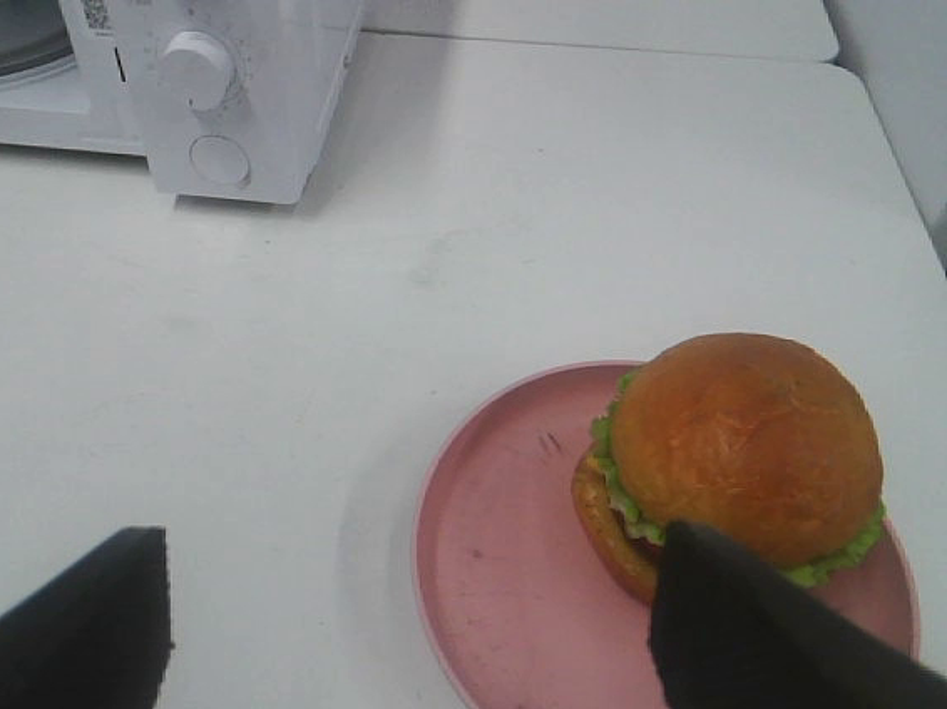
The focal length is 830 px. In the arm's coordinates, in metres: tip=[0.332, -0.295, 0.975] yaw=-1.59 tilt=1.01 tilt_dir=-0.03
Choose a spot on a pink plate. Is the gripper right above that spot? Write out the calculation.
Pink plate: at (504, 586)
Spot straight below the gripper: below the image
Gap right in the image ≈ 0.051 m
Gap up in the image ≈ 0.099 m
Image right, in the arm's axes = (cos(yaw), sin(yaw)) = (cos(-1.59), sin(-1.59)) = (-0.019, -1.000)
Image up, in the arm's axes = (-sin(yaw), cos(yaw)) = (1.000, -0.019)
Move = gap right × image right + gap up × image up = 0.051 × (-0.019, -1.000) + 0.099 × (1.000, -0.019) = (0.098, -0.053) m
Goal = tip + move = (0.332, -0.295) + (0.098, -0.053) = (0.430, -0.348) m
Distance to move = √(0.098² + (-0.053)²) = 0.111 m
Lined up (within 0.02 m)? 0.111 ≥ 0.02, so no
